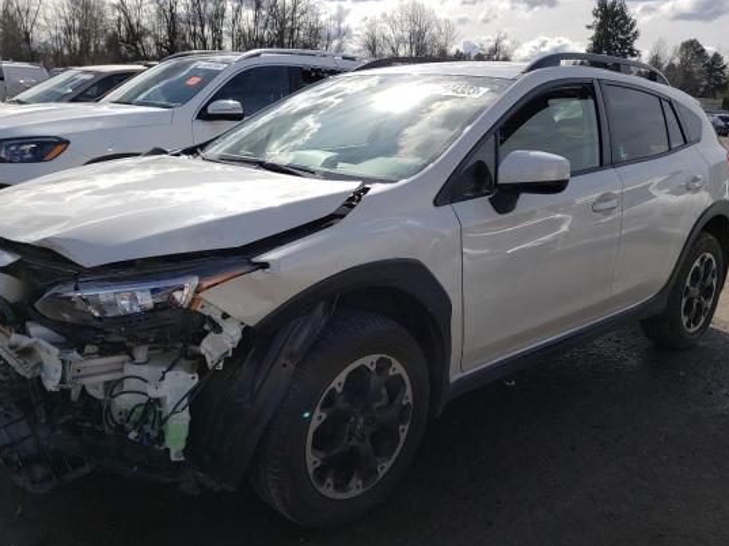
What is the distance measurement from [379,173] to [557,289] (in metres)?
1.12

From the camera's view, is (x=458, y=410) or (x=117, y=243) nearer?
(x=117, y=243)

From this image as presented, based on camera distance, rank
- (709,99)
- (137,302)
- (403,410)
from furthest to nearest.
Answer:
(709,99)
(403,410)
(137,302)

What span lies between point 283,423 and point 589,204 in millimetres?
2056

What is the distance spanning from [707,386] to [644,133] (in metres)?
1.62

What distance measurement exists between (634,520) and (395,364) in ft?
4.02

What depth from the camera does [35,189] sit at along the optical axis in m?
3.20

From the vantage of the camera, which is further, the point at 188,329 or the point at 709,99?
the point at 709,99

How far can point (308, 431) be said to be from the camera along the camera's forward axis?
105 inches

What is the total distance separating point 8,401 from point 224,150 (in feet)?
5.73

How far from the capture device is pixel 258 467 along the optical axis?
265 cm

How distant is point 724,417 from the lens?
422 centimetres

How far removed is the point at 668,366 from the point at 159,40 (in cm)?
4998

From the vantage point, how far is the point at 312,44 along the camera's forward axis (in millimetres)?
51450

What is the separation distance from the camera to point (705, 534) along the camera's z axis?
307cm

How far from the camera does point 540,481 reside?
3.41 m

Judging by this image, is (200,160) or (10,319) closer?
(10,319)

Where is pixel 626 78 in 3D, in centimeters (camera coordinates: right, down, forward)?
(157, -117, 445)

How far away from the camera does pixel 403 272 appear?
2881 mm

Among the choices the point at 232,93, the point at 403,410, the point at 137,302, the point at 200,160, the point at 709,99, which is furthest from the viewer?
the point at 709,99

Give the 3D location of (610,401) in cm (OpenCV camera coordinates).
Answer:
(143, 75, 434)

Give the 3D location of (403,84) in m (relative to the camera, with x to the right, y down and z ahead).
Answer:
(0.21, -0.99, 3.89)

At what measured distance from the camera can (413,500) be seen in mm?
3195
